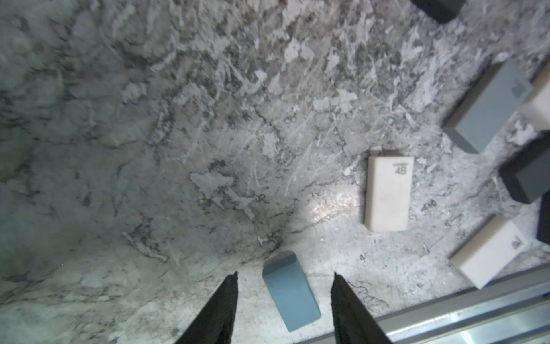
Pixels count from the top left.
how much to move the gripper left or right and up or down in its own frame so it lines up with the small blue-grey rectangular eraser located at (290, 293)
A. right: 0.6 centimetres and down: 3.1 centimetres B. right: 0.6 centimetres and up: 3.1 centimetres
A
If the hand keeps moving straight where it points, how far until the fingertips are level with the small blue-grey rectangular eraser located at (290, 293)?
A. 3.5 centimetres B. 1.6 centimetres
B
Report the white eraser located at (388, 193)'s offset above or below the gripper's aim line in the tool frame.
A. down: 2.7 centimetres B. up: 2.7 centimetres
B
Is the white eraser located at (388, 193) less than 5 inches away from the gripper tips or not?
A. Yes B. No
A
